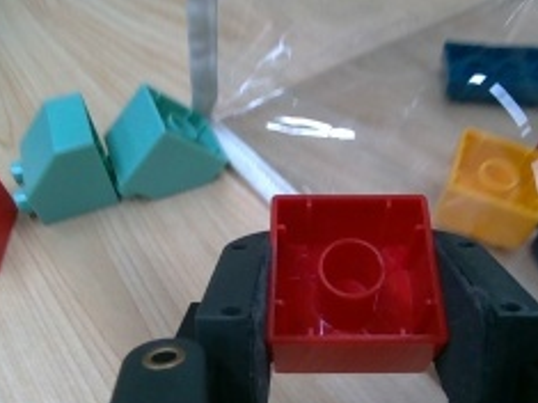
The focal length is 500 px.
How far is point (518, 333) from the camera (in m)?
0.071
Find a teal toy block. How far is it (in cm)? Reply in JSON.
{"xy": [60, 170], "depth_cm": 17.2}
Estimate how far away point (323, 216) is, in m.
0.101
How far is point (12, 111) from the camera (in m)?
0.228
